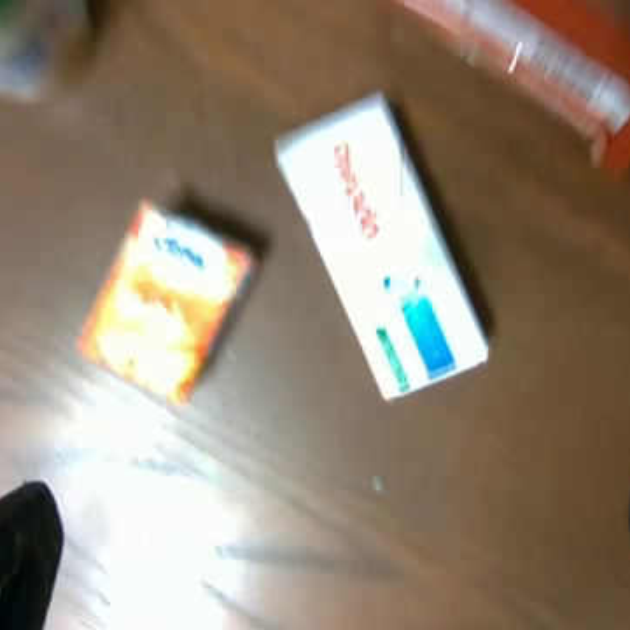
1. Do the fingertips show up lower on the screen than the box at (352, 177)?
yes
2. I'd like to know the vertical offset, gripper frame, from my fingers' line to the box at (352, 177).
up: 2.4 centimeters
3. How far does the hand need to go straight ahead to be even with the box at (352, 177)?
16.8 centimeters
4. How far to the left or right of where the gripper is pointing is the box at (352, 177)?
right: 0.9 centimeters
